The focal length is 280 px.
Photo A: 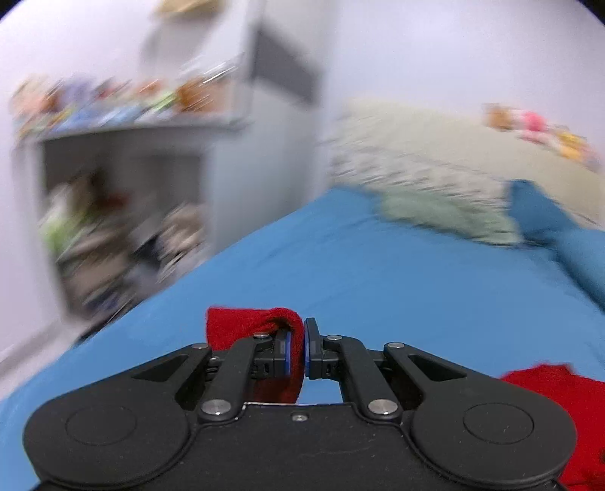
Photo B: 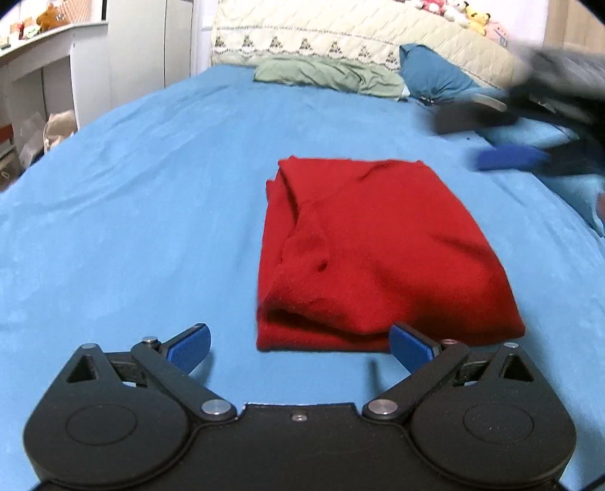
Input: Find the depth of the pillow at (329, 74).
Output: 914 millimetres or so.
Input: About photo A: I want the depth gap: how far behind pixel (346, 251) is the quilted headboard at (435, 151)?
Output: 578 millimetres more distance.
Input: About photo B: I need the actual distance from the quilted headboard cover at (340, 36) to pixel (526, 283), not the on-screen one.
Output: About 1426 millimetres apart.
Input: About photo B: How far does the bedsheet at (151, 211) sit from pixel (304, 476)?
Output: Estimated: 269 millimetres.
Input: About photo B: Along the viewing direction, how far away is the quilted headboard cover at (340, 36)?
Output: It's roughly 1068 millimetres from the lens.
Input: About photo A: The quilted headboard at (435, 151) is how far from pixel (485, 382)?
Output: Looks like 1490 millimetres.
